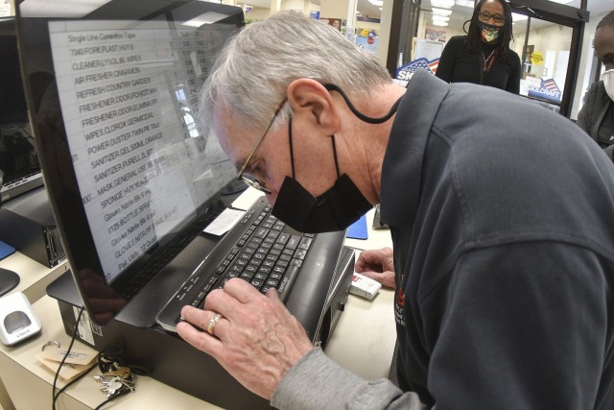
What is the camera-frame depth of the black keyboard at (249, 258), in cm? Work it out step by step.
Edges: (194, 306), (282, 222)
True span across the line of sight ≈ 21.6 cm
Apparent span = √((282 - 194)² + (306 - 222)²) = 122 px
Focal length ≈ 420 px
Distance = focal length × true span / apparent span = 420 × 21.6 / 122 = 74.4 cm
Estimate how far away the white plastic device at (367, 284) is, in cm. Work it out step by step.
Edges: (351, 281), (379, 292)
True span across the line of sight ≈ 6.1 cm
Apparent span = √((379 - 351)² + (292 - 281)²) = 30 px
Distance = focal length × true span / apparent span = 420 × 6.1 / 30 = 85.4 cm
